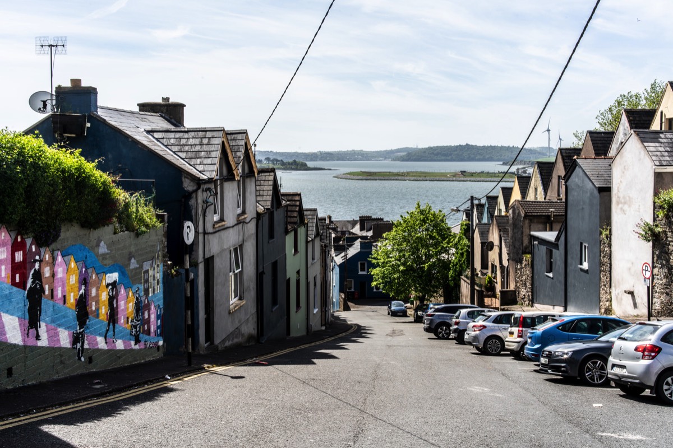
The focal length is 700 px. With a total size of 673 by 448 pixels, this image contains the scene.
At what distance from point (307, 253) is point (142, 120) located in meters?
18.7

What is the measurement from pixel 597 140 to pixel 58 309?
38222 millimetres

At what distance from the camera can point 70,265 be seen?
12953 mm

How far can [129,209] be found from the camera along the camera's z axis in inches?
629

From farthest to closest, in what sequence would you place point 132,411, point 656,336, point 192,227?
point 192,227 > point 656,336 > point 132,411

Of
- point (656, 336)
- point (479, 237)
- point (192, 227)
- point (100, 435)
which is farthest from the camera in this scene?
point (479, 237)

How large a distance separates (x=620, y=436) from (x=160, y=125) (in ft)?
57.3

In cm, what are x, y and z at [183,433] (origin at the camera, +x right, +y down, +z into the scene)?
(-199, 271, 910)

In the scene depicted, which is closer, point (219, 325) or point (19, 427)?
point (19, 427)

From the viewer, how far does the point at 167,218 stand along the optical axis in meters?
18.6

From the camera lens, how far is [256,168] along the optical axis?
82.7 ft

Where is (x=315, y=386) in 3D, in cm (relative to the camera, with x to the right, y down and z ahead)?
(-40, 311, 1347)

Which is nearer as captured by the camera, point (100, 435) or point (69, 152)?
point (100, 435)

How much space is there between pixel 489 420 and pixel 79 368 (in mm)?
7693

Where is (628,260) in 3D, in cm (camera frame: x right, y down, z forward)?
(1052, 132, 2528)

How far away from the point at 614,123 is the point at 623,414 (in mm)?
56580

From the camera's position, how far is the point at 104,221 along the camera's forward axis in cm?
1412

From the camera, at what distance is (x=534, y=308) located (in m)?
35.9

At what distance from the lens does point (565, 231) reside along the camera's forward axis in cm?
3206

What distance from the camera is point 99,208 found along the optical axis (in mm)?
13859

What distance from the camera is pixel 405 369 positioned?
56.9ft

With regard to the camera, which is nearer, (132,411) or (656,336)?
(132,411)

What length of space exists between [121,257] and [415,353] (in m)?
11.1
